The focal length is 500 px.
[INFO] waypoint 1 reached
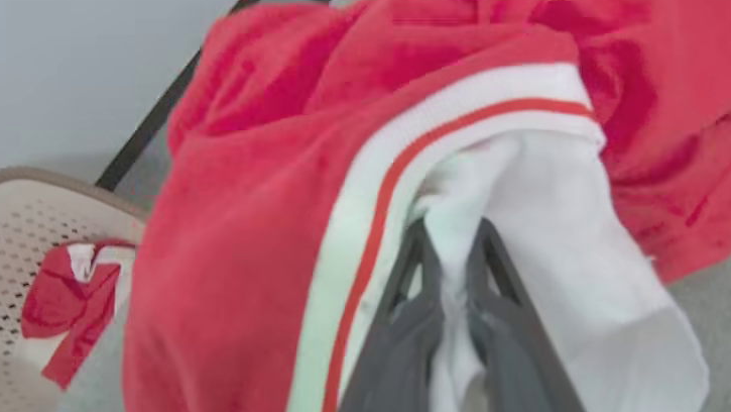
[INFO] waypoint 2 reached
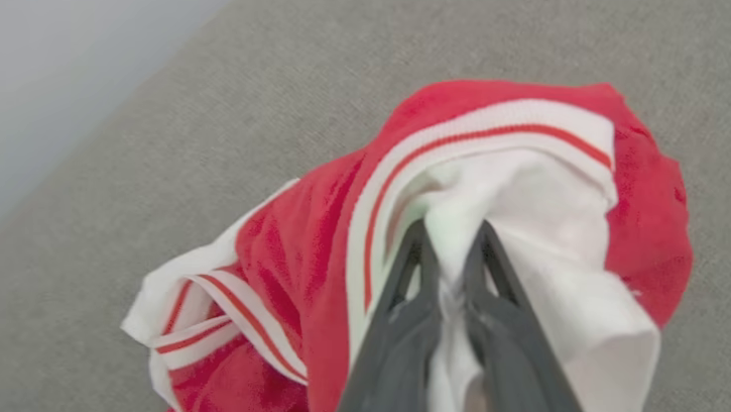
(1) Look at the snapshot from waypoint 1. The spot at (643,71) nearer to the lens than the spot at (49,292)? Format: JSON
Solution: {"value": true}
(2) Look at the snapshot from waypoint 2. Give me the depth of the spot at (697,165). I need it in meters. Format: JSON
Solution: {"value_m": 0.26}
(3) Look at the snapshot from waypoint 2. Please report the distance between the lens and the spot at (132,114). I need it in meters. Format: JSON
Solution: {"value_m": 0.36}
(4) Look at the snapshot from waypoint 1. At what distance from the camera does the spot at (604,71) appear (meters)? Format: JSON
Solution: {"value_m": 0.12}
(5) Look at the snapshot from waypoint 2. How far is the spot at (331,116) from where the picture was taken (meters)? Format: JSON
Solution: {"value_m": 0.32}
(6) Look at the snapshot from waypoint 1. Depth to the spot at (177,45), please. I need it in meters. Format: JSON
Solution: {"value_m": 0.61}
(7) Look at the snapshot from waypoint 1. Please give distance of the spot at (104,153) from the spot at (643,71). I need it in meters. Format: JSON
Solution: {"value_m": 0.61}
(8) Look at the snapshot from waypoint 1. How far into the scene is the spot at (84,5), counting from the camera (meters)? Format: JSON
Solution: {"value_m": 0.49}
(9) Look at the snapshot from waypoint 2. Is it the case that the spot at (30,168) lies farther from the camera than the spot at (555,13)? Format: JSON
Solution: {"value": true}
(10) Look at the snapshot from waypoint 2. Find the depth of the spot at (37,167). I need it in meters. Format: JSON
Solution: {"value_m": 0.48}
